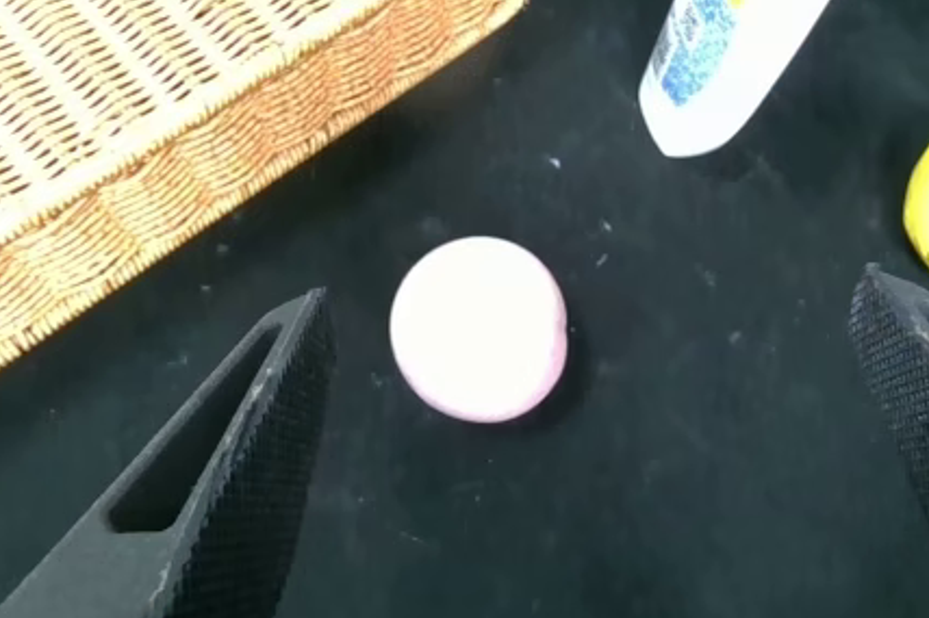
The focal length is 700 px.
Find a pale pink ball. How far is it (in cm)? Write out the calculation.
Position in the image: (478, 317)
Opposite edges: (478, 237), (478, 421)
Apparent size = 421 - 237 = 184 px
Real size ≈ 6.7 cm
Depth = focal length * real size / apparent size = 700 * 6.7 / 184 = 25.5 cm
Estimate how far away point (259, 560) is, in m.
0.088
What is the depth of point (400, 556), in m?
0.260
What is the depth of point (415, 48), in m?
0.299
